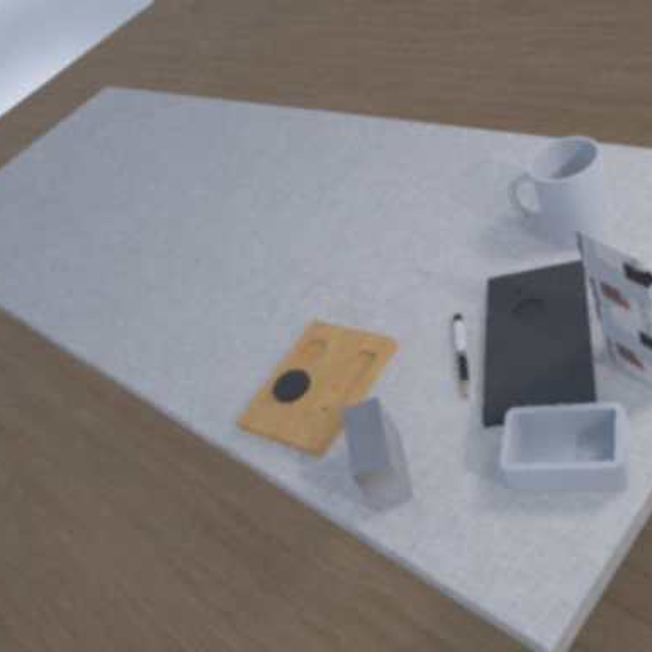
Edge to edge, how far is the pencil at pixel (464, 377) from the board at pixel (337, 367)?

7.1 cm.

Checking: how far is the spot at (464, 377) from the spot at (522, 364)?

6.4 cm.

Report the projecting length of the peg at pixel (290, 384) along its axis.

0.7 cm.

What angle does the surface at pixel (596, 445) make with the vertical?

90 deg.

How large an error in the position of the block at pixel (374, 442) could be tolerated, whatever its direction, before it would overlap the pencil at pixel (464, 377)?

8.0 cm.

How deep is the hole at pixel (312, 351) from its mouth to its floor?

0.6 cm.

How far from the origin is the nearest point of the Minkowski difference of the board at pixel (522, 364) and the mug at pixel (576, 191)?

2.5 cm.

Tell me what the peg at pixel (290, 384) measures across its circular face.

4.7 cm.

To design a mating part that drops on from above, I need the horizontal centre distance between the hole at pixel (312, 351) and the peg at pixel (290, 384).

5.7 cm.

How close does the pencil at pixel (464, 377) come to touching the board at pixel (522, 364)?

1.6 cm.

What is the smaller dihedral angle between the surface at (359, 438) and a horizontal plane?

0 deg.

